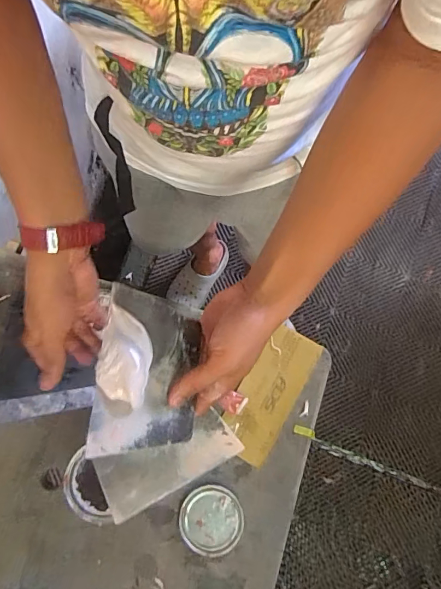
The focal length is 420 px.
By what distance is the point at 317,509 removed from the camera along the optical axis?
128.6 cm

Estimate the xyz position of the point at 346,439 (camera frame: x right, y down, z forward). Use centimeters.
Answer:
(39.4, 45.3, 132.5)

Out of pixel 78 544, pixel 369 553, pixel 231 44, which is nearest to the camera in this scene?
pixel 231 44

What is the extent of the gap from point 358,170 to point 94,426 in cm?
29.8

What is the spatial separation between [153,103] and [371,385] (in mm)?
1240

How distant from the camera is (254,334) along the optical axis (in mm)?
372

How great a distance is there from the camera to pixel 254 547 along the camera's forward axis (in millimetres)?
667

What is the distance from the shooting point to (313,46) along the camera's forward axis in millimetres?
302

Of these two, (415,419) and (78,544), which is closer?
(78,544)

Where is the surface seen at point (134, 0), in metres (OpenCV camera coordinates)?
(-0.051, -0.175, 0.246)

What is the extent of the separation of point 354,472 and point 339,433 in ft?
0.395

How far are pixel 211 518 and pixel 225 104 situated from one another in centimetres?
60.3

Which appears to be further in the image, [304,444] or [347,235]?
[304,444]

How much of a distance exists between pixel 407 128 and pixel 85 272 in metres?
0.323

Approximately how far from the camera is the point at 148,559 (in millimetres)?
658

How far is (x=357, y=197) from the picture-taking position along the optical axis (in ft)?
1.137

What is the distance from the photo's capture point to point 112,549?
65.6 centimetres

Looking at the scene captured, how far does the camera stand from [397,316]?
4.684 feet

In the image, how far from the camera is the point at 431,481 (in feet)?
4.300

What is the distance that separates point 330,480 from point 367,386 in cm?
31.4

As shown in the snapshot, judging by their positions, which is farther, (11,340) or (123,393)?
(11,340)

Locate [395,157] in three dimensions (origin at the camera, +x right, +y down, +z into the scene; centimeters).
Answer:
(13.7, -10.7, 32.9)

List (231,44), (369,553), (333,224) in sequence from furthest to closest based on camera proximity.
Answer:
(369,553)
(333,224)
(231,44)
